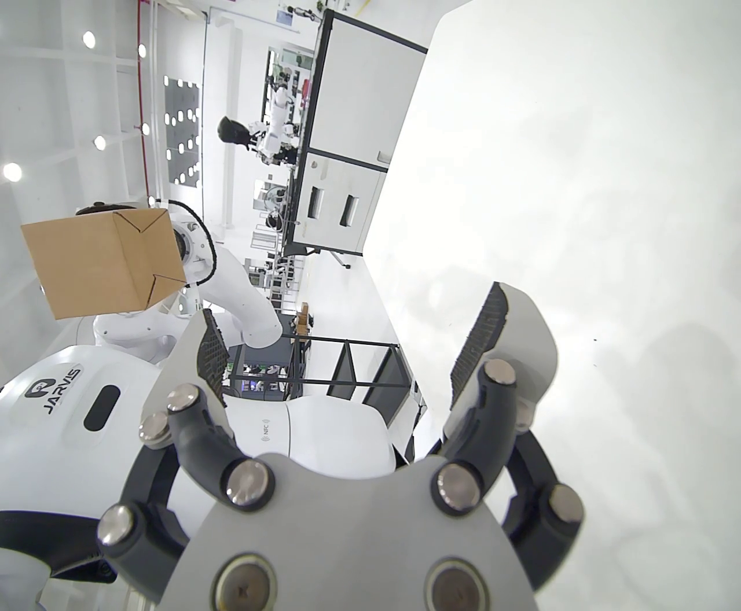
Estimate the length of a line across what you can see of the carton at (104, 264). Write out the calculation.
True size ~ 8.1 cm
Endpoints: (98, 213), (111, 313)
Apparent size = sqrt((111 - 98)**2 + (313 - 213)**2) = 101 px
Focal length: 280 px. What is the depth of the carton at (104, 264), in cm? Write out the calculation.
Distance = focal length * true size / apparent size = 280 * 8.1 / 101 = 22.5 cm
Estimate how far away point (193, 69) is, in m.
5.304
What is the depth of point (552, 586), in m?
0.219
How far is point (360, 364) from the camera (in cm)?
268.6
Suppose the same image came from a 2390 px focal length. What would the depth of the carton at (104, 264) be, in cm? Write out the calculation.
Distance = focal length * true size / apparent size = 2390 * 8.1 / 101 = 191.7 cm
